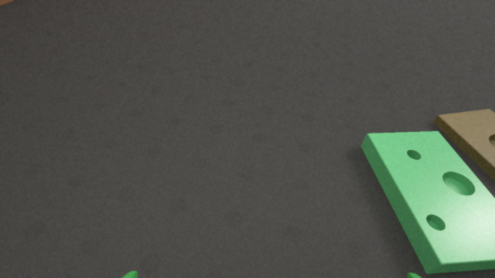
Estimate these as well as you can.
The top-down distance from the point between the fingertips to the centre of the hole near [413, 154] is 14.3 cm.
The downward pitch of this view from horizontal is 45 deg.
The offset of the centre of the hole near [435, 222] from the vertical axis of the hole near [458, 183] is 4.1 cm.
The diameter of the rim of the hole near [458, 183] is 1.9 cm.
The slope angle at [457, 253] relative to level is 0 deg.
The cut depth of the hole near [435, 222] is 0.7 cm.
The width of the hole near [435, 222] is 1.0 cm.
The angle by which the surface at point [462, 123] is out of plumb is 90 deg.
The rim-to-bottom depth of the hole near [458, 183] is 0.7 cm.
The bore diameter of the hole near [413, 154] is 1.0 cm.
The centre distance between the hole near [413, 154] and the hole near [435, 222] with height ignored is 5.3 cm.
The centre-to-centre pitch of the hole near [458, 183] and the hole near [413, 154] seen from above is 3.1 cm.
